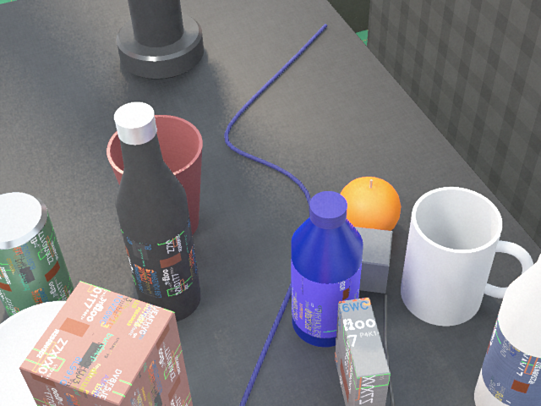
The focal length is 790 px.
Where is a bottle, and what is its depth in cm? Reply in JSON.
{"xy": [155, 217], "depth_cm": 64.4}
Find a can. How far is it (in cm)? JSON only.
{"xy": [30, 255], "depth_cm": 67.7}
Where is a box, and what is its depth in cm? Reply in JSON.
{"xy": [360, 355], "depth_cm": 61.3}
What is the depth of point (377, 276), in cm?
74.6
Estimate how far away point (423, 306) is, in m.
0.728
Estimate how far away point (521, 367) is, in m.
0.594
